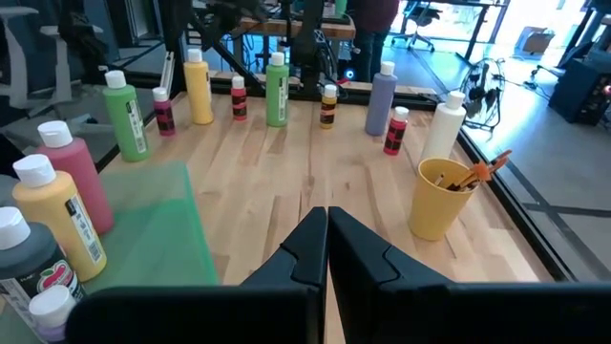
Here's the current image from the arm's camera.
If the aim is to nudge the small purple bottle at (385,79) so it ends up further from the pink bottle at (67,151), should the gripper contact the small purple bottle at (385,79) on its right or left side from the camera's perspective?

left

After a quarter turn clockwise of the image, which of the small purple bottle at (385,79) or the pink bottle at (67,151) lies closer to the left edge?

the pink bottle

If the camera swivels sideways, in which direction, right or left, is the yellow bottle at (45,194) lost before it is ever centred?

right

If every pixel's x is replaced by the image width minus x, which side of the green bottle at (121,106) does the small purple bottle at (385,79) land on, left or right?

left

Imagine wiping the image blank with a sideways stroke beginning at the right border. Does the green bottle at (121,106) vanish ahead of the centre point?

no

